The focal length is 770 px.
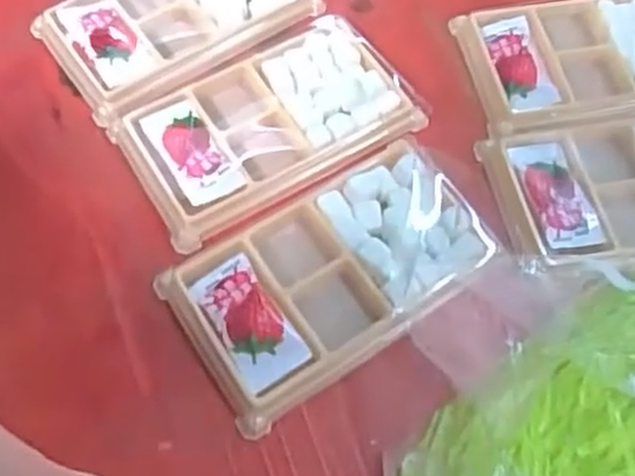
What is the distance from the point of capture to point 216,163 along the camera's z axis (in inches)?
13.81

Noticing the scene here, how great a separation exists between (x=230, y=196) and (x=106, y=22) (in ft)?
0.412

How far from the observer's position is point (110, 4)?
1.302 feet

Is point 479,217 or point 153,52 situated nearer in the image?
point 479,217

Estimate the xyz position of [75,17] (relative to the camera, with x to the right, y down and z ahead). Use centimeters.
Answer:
(-12.7, -11.6, 39.0)

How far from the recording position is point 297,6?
1.337ft

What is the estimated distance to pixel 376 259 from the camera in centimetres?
33.2

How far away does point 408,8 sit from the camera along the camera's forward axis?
414 mm

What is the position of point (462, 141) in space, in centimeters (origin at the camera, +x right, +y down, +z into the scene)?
(7.2, -4.9, 37.8)

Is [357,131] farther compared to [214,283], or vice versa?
[357,131]

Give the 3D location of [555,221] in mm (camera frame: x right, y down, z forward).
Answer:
(107, -8, 347)

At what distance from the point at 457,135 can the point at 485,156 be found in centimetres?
1.8

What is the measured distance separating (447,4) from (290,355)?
0.727 ft

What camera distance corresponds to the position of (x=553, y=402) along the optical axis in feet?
0.994

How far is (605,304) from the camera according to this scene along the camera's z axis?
32.6 cm

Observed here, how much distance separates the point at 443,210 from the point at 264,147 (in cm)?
8.9

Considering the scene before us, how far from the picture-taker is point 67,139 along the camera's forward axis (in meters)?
0.375

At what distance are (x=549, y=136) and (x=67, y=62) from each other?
0.805ft

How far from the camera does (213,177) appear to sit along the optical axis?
0.349 m

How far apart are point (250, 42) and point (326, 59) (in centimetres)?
4.1
